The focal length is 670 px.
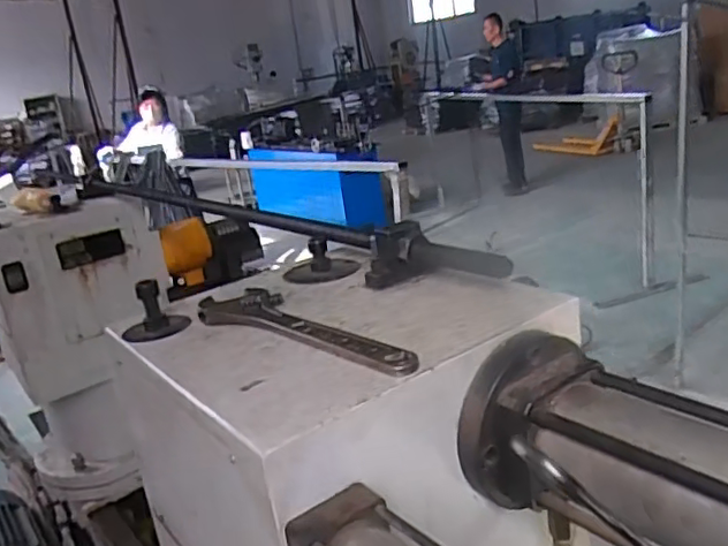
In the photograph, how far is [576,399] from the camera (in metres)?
0.538

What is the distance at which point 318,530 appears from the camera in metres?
0.470

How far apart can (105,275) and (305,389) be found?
1.173 m

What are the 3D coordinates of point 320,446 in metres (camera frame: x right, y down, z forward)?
(-0.031, 0.124, 0.482)

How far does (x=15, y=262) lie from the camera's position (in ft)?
4.661

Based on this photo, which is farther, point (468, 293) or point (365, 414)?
point (468, 293)

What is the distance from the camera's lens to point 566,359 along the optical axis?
1.931ft

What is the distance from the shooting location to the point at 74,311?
153.0 centimetres

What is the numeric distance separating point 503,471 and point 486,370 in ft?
0.281

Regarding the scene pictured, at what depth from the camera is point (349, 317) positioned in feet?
2.165

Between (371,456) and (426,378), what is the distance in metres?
0.074

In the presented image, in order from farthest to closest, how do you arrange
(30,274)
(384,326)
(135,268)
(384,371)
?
(135,268), (30,274), (384,326), (384,371)

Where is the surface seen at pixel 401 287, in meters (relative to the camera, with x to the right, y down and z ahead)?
(0.041, 0.016, 0.738)

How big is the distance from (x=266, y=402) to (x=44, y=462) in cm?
141.9

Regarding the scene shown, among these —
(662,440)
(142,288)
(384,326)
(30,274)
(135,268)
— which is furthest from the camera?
(135,268)

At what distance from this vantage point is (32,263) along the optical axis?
1.447 m

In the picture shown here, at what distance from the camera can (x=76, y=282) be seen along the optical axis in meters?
1.522

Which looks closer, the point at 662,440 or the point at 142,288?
the point at 662,440

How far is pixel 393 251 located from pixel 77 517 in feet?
4.273

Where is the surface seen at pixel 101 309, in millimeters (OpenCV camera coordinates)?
(-608, 84, 1566)

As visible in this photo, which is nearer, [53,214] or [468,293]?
[468,293]

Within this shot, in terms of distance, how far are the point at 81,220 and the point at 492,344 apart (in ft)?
3.952

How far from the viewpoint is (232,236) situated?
1664mm
